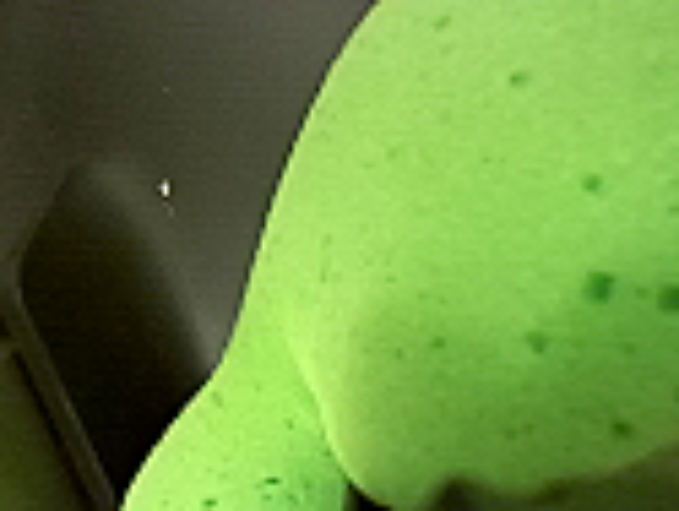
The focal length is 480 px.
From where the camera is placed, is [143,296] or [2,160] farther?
[2,160]

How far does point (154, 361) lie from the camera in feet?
0.573

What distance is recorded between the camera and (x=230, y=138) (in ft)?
0.592

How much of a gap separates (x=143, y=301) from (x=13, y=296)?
0.043 metres

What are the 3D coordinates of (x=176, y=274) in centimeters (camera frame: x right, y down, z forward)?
(-6.4, 0.7, 18.2)

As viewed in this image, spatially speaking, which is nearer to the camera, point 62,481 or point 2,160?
point 62,481

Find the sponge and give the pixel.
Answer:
[518, 274]

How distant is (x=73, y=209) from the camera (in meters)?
0.177

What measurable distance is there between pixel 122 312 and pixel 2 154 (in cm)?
14.0

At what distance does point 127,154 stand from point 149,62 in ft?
0.125

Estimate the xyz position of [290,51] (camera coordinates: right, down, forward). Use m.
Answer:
(-0.018, -0.074, 0.172)

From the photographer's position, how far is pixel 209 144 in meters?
0.183

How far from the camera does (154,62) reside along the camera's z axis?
0.609 ft

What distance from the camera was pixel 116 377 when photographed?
0.538 feet

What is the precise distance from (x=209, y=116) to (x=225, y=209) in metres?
0.036

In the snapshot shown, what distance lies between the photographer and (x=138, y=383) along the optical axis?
16.8 cm

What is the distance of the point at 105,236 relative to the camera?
0.587 feet
